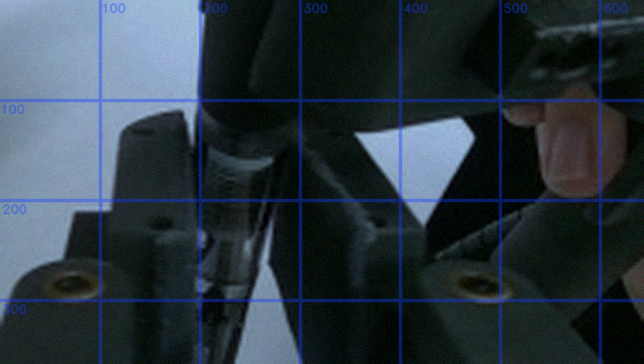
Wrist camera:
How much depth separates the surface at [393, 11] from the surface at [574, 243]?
4.1 inches

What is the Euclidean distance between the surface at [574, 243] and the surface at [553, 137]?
1.1 inches

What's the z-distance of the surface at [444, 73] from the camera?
3.1 inches

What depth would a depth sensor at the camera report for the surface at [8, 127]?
9.6 inches

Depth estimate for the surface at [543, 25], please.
2.9 inches

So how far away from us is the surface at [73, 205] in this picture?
9.8 inches

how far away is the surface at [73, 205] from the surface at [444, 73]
7.8 inches

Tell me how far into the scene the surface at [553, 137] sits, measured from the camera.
6.3 inches

